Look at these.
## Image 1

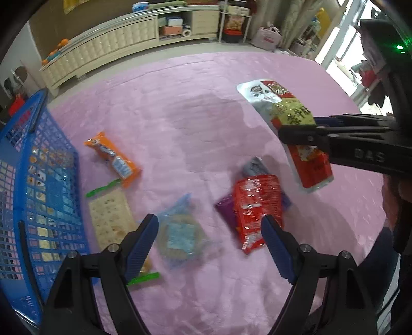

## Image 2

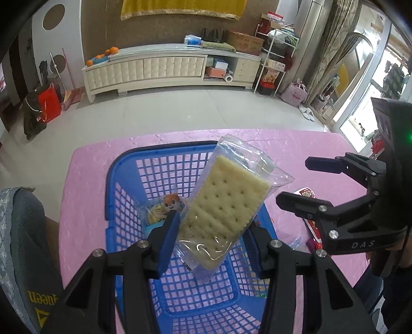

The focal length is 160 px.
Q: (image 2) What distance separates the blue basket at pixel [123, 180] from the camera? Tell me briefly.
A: About 7.3 inches.
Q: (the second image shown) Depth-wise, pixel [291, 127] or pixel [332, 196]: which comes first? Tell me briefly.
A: Pixel [332, 196] is the nearer one.
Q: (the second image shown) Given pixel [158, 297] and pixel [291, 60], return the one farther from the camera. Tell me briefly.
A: Pixel [291, 60] is further.
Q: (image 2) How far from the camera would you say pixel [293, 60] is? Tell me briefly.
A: I'd say 45.8 inches.
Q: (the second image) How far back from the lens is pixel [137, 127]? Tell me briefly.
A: Approximately 37.5 inches.
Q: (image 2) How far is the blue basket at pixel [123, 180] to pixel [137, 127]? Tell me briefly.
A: Roughly 35.7 inches.
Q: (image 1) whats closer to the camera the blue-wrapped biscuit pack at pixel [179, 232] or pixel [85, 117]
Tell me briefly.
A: The blue-wrapped biscuit pack at pixel [179, 232], it seems.
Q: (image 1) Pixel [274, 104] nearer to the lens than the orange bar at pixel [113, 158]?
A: yes
